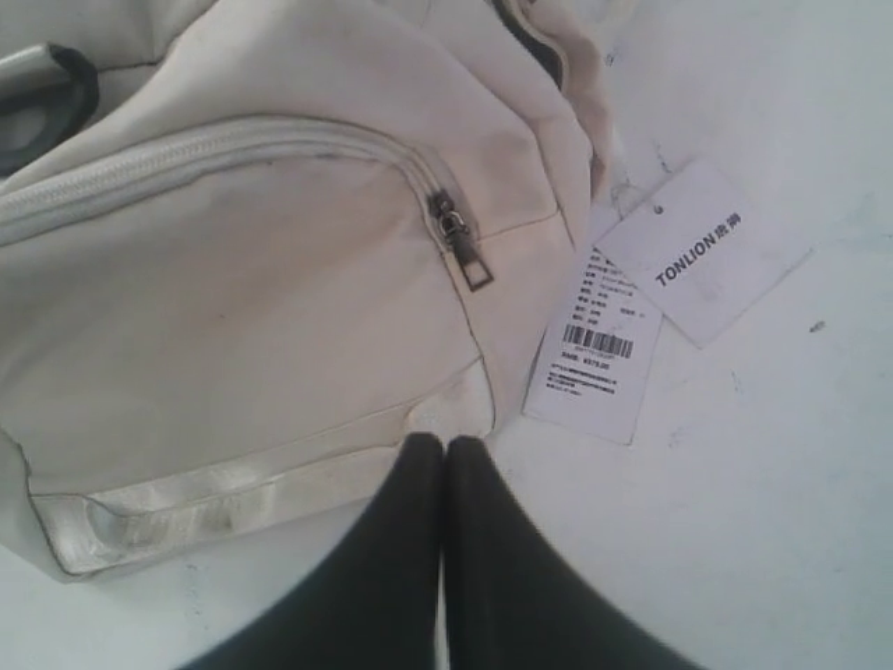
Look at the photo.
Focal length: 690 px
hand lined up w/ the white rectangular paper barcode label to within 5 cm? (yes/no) no
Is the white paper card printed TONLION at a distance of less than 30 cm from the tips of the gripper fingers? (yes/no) yes
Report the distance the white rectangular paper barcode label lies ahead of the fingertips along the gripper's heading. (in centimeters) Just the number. 18.2
